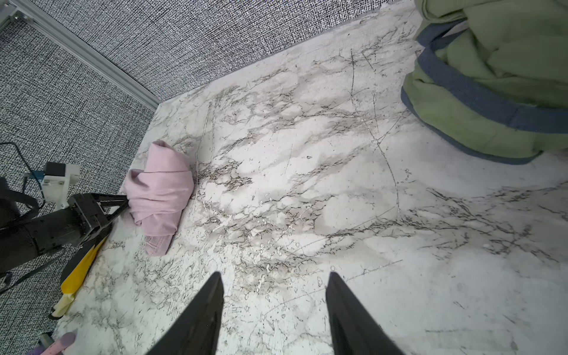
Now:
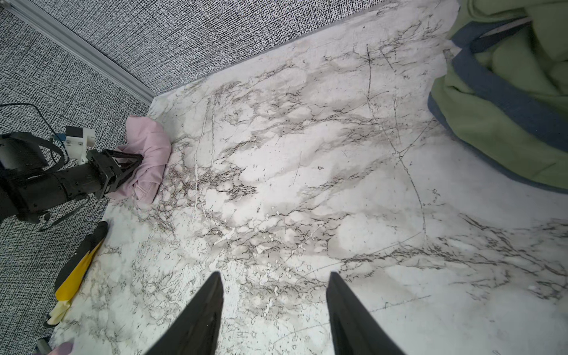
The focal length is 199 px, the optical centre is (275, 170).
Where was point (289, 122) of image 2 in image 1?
[282, 119]
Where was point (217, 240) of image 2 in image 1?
[215, 227]
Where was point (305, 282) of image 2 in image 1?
[294, 258]
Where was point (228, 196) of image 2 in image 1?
[226, 187]
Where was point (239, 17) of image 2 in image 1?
[238, 28]
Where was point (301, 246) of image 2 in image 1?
[291, 226]
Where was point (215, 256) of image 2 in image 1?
[213, 241]
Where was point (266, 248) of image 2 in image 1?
[259, 231]
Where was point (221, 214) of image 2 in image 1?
[219, 204]
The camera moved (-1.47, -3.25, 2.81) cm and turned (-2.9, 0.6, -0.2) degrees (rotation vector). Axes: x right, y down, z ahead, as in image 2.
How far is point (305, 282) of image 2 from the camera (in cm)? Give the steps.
Same point in image 1: (294, 258)
Lens distortion: small, but non-square pixels can throw off triangulation
Estimated depth ~ 24.6 cm
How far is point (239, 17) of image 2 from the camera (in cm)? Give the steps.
Same point in image 1: (238, 28)
Lens distortion: small, but non-square pixels can throw off triangulation
Estimated depth ~ 45.0 cm
